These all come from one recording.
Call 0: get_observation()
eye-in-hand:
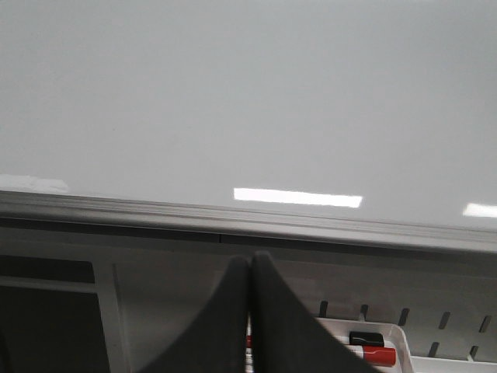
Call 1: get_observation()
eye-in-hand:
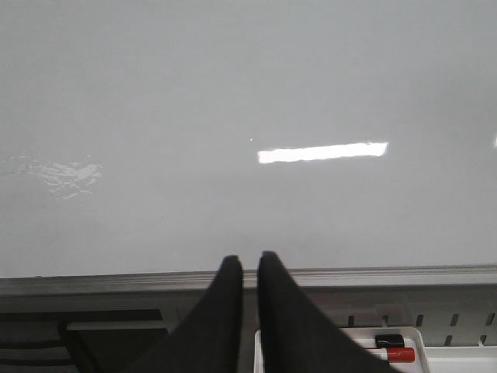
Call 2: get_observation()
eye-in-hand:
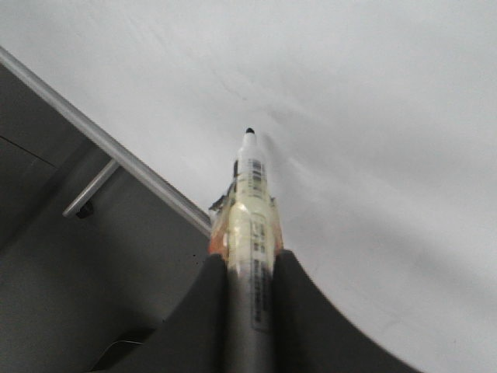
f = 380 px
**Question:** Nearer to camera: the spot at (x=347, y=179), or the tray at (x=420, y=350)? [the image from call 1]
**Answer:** the spot at (x=347, y=179)

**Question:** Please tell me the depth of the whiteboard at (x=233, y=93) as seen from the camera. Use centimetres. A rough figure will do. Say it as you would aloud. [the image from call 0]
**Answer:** thirty-one centimetres

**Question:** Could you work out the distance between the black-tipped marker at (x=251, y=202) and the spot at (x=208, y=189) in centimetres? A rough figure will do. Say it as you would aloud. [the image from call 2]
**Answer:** fourteen centimetres

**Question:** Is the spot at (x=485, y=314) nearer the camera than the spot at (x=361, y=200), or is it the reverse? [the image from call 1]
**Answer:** the spot at (x=361, y=200)

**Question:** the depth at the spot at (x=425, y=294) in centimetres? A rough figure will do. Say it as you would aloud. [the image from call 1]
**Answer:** thirty-eight centimetres

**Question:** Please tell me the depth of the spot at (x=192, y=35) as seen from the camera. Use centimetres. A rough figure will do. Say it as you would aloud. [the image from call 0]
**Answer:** thirty-two centimetres

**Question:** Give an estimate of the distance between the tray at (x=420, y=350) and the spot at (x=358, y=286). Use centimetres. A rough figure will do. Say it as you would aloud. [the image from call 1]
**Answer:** sixteen centimetres

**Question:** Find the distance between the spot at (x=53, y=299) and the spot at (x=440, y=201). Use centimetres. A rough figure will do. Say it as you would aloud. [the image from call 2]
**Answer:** one hundred twenty-eight centimetres

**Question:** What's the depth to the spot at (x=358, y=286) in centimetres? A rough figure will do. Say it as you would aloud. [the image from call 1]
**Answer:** thirty-six centimetres

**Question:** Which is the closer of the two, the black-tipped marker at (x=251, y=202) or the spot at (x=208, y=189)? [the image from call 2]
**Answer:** the black-tipped marker at (x=251, y=202)

